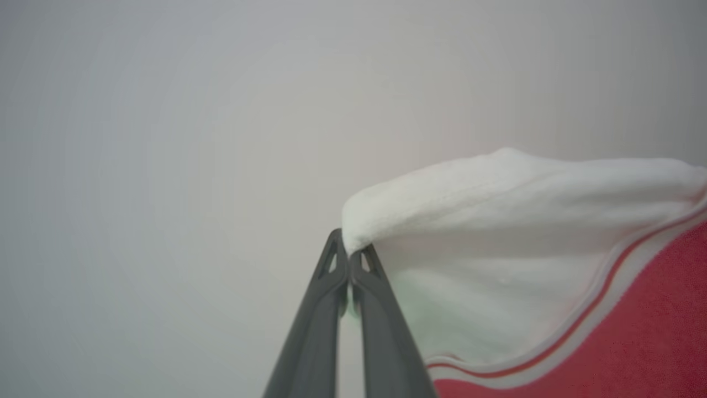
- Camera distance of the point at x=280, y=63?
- Approximately 28.3 centimeters
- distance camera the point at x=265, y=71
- Approximately 28.3 centimeters
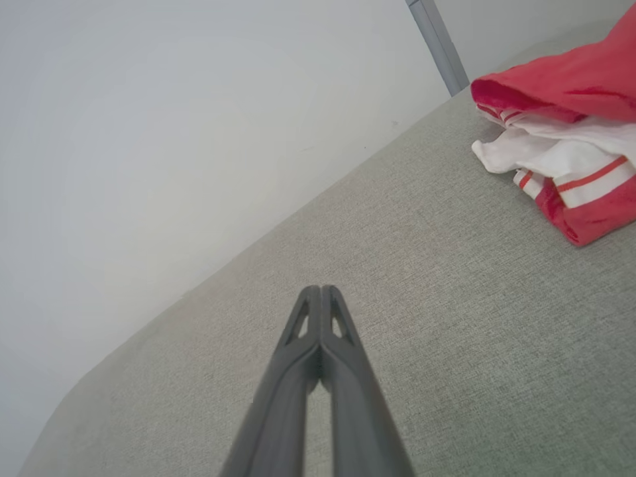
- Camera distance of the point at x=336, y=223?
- Approximately 33.5 centimeters
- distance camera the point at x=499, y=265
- Approximately 19.3 centimeters
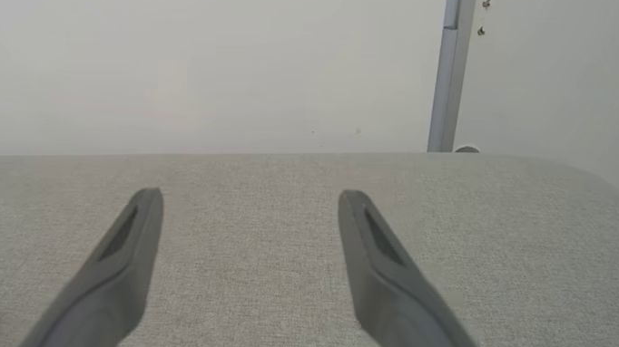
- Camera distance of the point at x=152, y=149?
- Approximately 66.2 centimeters
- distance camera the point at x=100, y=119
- Approximately 63.0 centimeters
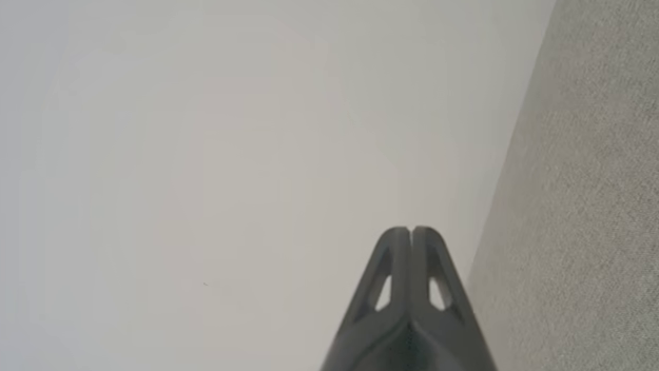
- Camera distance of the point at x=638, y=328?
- Approximately 20.0 centimeters
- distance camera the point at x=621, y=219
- Approximately 21.7 centimeters
